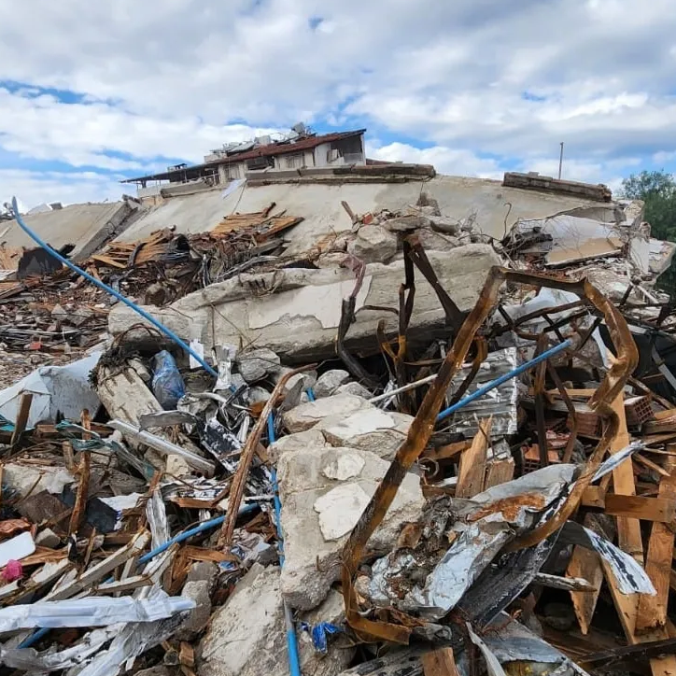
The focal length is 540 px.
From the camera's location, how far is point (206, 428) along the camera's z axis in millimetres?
3802

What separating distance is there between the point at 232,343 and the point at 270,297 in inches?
23.2

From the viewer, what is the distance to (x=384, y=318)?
4.73 m

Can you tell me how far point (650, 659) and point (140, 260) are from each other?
11.5 meters

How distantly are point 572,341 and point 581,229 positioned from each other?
5365mm

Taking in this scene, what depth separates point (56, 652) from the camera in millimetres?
2145

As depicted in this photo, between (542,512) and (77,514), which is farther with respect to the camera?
(77,514)

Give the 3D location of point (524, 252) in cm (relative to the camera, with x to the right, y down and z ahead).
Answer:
(278, -128, 812)

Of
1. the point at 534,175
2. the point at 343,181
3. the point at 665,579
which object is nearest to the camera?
the point at 665,579

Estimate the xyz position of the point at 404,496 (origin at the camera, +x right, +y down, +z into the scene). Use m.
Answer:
(0.31, 0.73, 2.49)

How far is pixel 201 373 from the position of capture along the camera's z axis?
4734 millimetres

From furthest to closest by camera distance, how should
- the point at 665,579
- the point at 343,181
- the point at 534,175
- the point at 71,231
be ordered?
the point at 71,231
the point at 343,181
the point at 534,175
the point at 665,579

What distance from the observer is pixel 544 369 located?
11.9 feet

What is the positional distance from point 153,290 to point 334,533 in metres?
6.06

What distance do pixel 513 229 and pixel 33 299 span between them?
9422 mm

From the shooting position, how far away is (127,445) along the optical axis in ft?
13.2

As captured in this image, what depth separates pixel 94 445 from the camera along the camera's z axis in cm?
379

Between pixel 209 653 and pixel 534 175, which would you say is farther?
pixel 534 175

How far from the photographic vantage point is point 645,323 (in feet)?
16.2

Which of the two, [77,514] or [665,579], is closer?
[665,579]

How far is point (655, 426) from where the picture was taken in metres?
3.63

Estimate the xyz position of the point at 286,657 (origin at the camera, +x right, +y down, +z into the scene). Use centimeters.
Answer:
(-20, 124, 208)

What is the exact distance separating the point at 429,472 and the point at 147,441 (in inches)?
74.7
